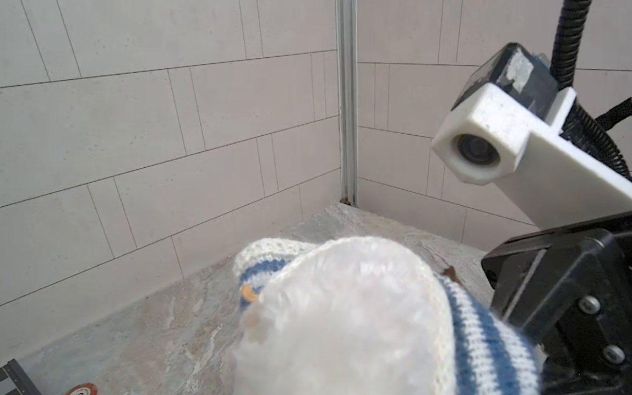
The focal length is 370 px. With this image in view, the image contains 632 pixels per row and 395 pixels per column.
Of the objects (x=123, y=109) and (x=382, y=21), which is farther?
(x=382, y=21)

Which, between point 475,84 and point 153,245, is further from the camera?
point 153,245

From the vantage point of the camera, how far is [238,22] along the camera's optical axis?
0.69 metres

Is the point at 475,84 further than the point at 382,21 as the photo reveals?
No

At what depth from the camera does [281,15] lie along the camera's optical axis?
75.2cm

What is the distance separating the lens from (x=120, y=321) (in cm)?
58.6

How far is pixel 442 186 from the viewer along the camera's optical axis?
794 millimetres

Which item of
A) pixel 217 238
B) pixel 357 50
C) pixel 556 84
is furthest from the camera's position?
pixel 357 50

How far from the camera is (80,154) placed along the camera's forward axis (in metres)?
0.57

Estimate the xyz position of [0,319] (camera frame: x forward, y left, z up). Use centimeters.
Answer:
(53.0, 44.2, -16.2)

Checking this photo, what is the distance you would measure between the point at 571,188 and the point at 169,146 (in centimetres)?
61.7

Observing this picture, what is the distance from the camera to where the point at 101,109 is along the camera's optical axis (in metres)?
0.58

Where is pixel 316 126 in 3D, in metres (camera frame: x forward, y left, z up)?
(0.871, -0.002, 0.146)

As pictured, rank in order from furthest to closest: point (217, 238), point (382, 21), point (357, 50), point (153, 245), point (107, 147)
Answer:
1. point (357, 50)
2. point (382, 21)
3. point (217, 238)
4. point (153, 245)
5. point (107, 147)

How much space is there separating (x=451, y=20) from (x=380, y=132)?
25.8 cm

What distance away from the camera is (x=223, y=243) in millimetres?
759

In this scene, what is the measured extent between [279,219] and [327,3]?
0.44 metres

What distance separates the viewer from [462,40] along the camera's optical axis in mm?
693

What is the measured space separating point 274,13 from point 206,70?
175 mm

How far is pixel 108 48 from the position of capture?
57.1 centimetres

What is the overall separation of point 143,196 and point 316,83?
1.388ft

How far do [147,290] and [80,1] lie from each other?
16.44 inches

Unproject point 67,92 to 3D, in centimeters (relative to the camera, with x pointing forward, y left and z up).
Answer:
(54.7, 33.9, 13.1)
